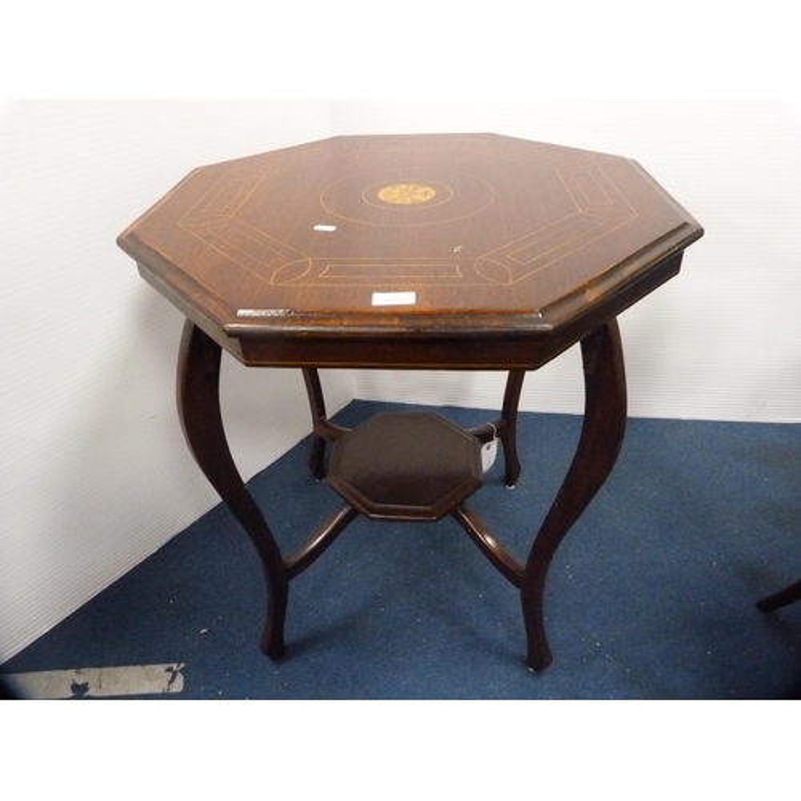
- the point at <311, 332> / the octagonal lower shelf located at <406, 466> distance: 0.54 meters
- the point at <750, 484> / the point at <106, 135> distance: 1.22 meters
- more distant: the octagonal lower shelf or the point at <106, 135>: the octagonal lower shelf
- camera range to the point at <787, 204>: 1.43 meters
- measured depth of the point at <750, 484>: 1.54 meters
- distance from camera to the point at <311, 332>: 0.79 meters
